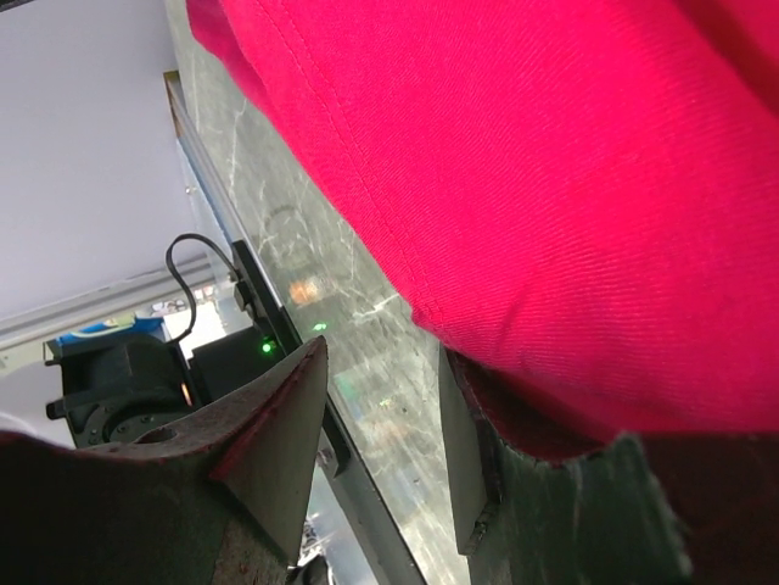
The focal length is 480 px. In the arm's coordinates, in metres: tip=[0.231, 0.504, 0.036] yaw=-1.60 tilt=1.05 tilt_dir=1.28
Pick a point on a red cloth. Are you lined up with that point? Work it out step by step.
Red cloth: at (553, 170)
Where the gripper would land if lowered vertically: (431, 329)
Error right in the image ~ 0.051 m
Error up in the image ~ 0.078 m
Image right, in the arm's axes = (cos(yaw), sin(yaw)) = (cos(-1.60), sin(-1.60)) = (-0.029, -1.000)
Image up, in the arm's axes = (-sin(yaw), cos(yaw)) = (1.000, -0.029)
Move = error right * image right + error up * image up = 0.051 * (-0.029, -1.000) + 0.078 * (1.000, -0.029) = (0.077, -0.053) m
Target = tip + move = (0.231, 0.504) + (0.077, -0.053) = (0.308, 0.451) m
Length of the move = sqrt(0.077**2 + (-0.053)**2) = 0.093 m
Lined up (within 0.02 m)? 0.093 >= 0.02, so no
